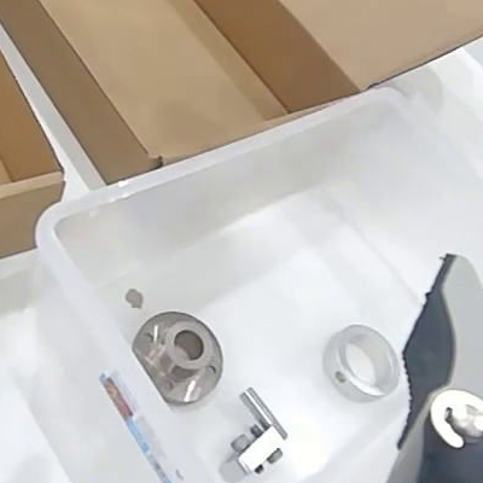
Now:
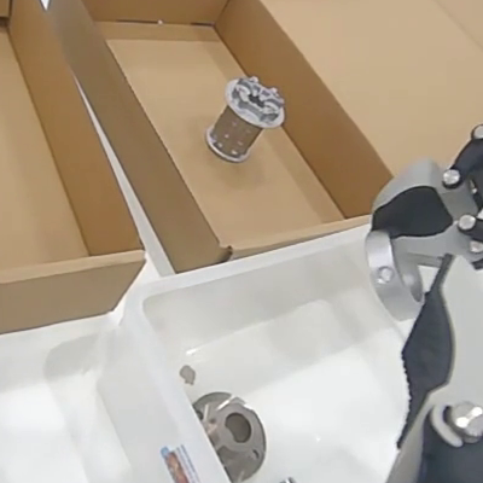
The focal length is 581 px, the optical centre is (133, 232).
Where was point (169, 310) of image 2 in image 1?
[100, 226]
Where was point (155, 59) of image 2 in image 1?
out of view
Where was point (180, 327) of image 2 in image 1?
[113, 243]
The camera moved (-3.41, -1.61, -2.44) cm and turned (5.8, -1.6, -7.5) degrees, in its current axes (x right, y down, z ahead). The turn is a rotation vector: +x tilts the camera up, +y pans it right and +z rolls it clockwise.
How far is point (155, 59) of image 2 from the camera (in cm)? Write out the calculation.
Same point in image 1: out of view, so can't triangulate
Estimated depth ≈ 57.2 cm
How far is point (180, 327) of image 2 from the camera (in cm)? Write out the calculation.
Same point in image 1: (113, 243)
Lens distortion: small
Without the rotation = (113, 243) rotated by (-5.8, 1.6, 7.5) degrees = (124, 300)
Parallax in x = 124 - 180 = -56 px
Pixels from centre = 124 - 133 = -9 px
Depth = (focal length * move right - pixels from centre * move ahead) / parallax = (581 * (-3.41) - (-9) * (-2.44)) / (-56) = (-1981.21 - 21.96) / (-56) = -2003.17 / (-56) = 35.8 cm
